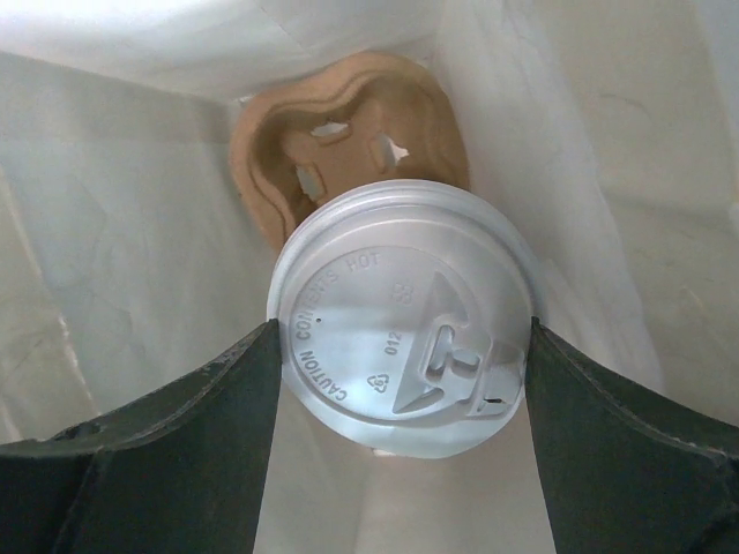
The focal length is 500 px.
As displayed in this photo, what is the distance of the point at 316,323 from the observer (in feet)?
0.48

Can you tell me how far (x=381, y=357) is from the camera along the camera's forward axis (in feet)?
0.49

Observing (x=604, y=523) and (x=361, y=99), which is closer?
(x=604, y=523)

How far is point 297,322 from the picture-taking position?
148 mm

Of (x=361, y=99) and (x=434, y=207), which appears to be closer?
(x=434, y=207)

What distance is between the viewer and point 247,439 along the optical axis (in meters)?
0.11

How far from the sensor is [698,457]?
57mm

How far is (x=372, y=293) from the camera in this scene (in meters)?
0.14

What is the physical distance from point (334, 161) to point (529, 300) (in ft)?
0.47

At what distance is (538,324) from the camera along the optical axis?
0.446 ft

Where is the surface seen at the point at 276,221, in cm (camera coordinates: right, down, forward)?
(-4.4, -2.7, 24.4)

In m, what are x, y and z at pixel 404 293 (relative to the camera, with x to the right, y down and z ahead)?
(0.010, 0.005, 0.140)

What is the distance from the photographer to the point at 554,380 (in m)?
0.11

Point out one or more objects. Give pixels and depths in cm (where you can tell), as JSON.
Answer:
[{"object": "takeout coffee", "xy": [401, 317], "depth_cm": 14.3}, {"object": "white paper bag", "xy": [66, 231]}, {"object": "brown pulp carrier", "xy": [343, 127], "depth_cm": 25.6}]

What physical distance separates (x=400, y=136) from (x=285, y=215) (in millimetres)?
72

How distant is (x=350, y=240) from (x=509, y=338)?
0.173ft

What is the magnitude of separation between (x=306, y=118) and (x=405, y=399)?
0.15 meters

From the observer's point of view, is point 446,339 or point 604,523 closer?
point 604,523
